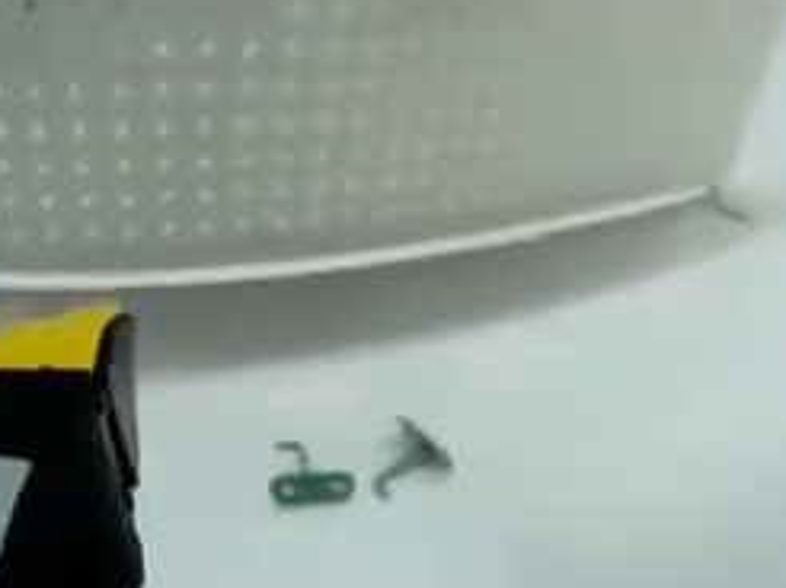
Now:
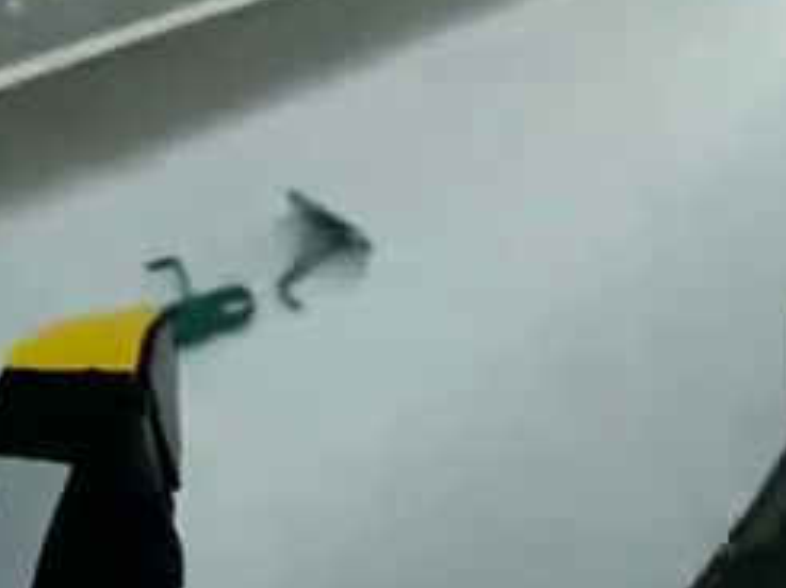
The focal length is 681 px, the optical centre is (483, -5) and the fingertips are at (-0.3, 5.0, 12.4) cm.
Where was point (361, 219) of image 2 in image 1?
[449, 445]
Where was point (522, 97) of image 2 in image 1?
[608, 370]
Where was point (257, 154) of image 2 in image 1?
[378, 383]
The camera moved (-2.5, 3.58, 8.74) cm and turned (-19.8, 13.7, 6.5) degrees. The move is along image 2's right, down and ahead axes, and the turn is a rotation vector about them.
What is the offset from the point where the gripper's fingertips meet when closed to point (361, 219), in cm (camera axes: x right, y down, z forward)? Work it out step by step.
Match in image 1: (449, 445)
Lens distortion: too large to triangulate
Depth ~ 29.4 cm
Right of the camera ~ -5.6 cm
Down from the camera ~ 10.2 cm
Offset = (right, down, depth) - fingertips = (-5.6, 10.2, 29.4) - (-0.3, 5.0, 12.4) = (-5.3, 5.2, 17.0) cm
Between the fingers? no
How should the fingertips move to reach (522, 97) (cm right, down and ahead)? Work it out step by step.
Match in image 1: (608, 370)
Lens distortion: too large to triangulate
Depth ~ 38.6 cm
Right of the camera = (x - centre x) * depth / focal length = (522 - 483) * 38.6 / 681 = 2.2 cm
Down from the camera = (y - centre y) * depth / focal length = (97 - (-5)) * 38.6 / 681 = 5.8 cm
Offset = (right, down, depth) - fingertips = (2.2, 5.8, 38.6) - (-0.3, 5.0, 12.4) = (2.5, 0.8, 26.2) cm
Between the fingers? no
